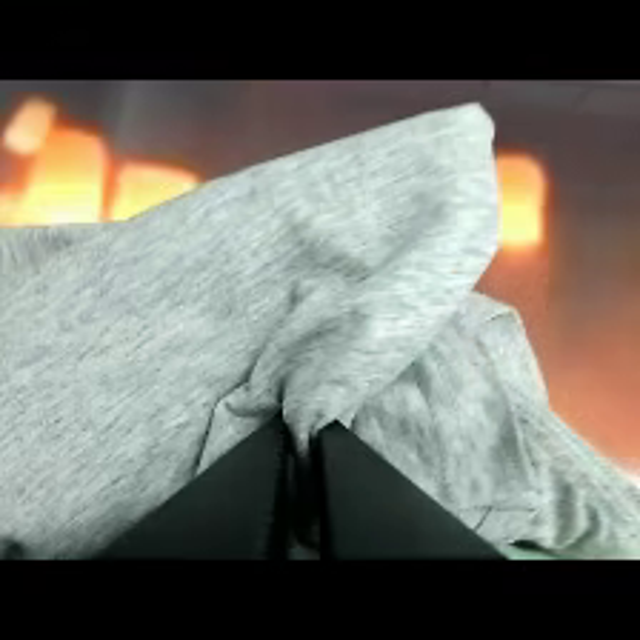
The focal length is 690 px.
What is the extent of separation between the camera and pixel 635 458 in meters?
0.223

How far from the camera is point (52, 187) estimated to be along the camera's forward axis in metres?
0.253

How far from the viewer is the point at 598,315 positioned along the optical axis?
0.783 ft

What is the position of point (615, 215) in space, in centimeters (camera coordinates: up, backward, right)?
(4.2, -25.1, 11.6)

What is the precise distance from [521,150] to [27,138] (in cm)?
18.7

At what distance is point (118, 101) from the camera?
26.6cm

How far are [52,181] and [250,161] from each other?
0.073m

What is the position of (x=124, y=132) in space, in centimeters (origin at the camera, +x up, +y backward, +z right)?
(7.5, -26.1, -6.6)

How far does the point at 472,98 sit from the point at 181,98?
11.3 cm

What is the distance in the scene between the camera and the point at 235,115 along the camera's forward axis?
26.4cm

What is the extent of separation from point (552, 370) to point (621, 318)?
0.032 metres

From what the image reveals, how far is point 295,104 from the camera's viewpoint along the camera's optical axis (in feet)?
0.870

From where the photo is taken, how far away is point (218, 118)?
0.864 feet

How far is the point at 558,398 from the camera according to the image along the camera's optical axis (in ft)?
0.751

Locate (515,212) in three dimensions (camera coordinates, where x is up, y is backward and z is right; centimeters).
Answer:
(4.3, -25.1, 7.9)

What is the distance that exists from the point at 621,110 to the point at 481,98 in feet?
0.176

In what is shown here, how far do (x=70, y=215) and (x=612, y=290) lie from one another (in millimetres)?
196

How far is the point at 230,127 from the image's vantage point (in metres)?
0.262
